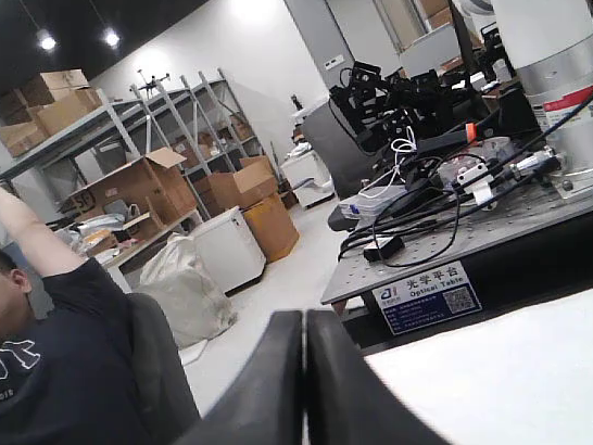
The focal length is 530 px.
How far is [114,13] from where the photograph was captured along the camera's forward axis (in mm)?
4657

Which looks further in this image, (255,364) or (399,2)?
(399,2)

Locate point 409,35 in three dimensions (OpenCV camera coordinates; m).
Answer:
(0.962, -1.590, 4.518)

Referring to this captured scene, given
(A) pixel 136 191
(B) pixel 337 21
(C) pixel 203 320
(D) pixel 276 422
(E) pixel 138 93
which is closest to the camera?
(D) pixel 276 422

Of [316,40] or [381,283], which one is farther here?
[316,40]

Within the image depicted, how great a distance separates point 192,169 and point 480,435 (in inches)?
160.76

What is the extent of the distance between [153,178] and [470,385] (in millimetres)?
3200

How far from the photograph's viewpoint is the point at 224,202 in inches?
148.73

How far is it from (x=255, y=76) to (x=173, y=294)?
2.676 metres

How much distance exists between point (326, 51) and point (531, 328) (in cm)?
460.7

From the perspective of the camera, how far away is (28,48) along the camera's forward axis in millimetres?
4290

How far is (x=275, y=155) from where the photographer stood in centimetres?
486.5

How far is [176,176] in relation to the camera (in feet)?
11.879

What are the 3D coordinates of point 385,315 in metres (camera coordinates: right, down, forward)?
(0.106, 0.111, 0.644)

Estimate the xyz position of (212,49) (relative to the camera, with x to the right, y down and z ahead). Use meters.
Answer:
(-0.758, -1.563, 4.803)

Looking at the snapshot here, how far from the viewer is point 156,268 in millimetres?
2837

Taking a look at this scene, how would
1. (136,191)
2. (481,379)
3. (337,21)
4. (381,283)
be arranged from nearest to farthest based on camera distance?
(481,379), (381,283), (136,191), (337,21)

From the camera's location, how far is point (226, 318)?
2.848 metres

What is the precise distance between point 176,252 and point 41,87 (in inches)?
80.03

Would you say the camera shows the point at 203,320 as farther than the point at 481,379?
Yes

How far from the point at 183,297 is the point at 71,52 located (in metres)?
3.035

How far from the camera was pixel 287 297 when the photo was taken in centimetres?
263.5

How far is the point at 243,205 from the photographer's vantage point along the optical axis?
12.181 ft
